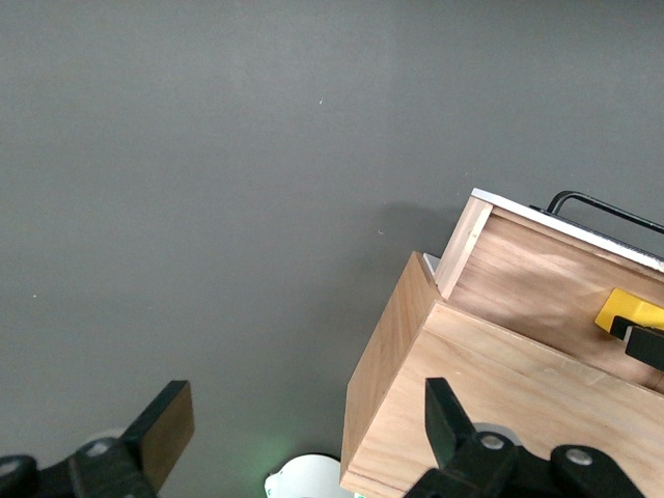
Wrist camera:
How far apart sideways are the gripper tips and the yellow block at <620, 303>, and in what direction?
Around 33 cm right.
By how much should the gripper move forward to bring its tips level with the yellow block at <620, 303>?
29 cm in the pointing direction.
